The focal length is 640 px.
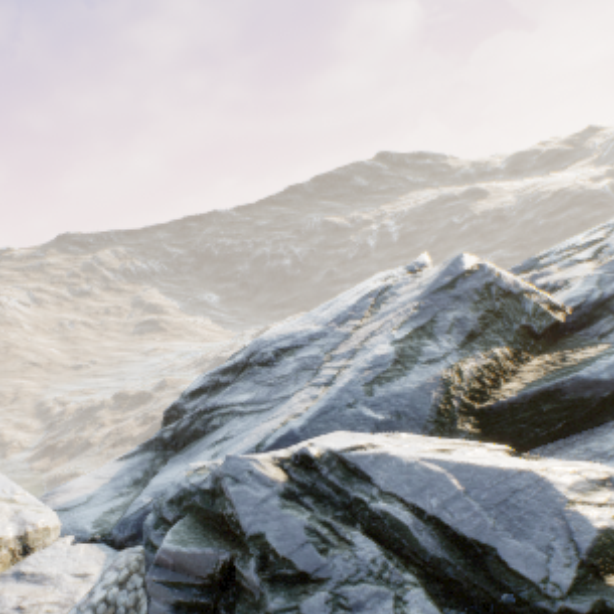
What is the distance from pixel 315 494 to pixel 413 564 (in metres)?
1.56

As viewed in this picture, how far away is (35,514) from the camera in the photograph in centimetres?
1380

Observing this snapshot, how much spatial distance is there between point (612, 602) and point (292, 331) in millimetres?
11377

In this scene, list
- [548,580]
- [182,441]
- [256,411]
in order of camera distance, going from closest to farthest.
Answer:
1. [548,580]
2. [256,411]
3. [182,441]

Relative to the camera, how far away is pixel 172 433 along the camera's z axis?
1867cm

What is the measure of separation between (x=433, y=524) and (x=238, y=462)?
272cm

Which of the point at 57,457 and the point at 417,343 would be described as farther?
the point at 57,457

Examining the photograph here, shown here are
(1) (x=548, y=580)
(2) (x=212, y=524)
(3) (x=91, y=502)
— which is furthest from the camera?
(3) (x=91, y=502)

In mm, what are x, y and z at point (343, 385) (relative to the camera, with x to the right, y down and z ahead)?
(612, 1594, 12318)

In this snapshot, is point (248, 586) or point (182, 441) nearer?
point (248, 586)

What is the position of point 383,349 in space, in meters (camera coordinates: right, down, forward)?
(1.43, 0.96, 13.09)

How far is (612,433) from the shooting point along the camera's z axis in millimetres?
12483

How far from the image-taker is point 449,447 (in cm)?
976

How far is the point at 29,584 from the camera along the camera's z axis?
10.8m

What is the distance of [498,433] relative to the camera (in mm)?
12980

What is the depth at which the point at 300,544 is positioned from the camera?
25.2 feet

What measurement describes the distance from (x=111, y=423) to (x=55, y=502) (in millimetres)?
58860

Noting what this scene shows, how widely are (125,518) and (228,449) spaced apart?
99.1 inches

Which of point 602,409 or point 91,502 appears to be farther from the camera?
point 91,502

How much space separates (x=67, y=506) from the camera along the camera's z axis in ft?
53.3

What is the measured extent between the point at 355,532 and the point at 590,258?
14.6 meters

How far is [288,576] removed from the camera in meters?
7.50

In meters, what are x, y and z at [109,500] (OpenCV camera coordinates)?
(-5.24, 5.17, 15.94)
